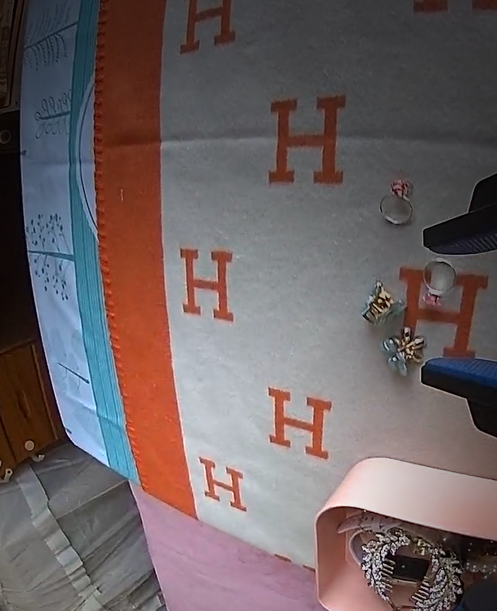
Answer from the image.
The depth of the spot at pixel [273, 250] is 250 mm.
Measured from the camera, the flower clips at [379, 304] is 214 mm away.
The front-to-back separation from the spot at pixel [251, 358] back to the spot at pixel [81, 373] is 149 mm.
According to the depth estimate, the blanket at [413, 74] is 175 mm from the camera.
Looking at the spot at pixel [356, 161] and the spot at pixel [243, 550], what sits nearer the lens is the spot at pixel [356, 161].
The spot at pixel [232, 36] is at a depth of 224 mm.
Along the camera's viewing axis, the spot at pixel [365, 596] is 268 mm out.
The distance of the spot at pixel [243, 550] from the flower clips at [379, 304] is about 541 mm.
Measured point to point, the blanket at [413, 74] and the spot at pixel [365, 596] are 340 mm apart.
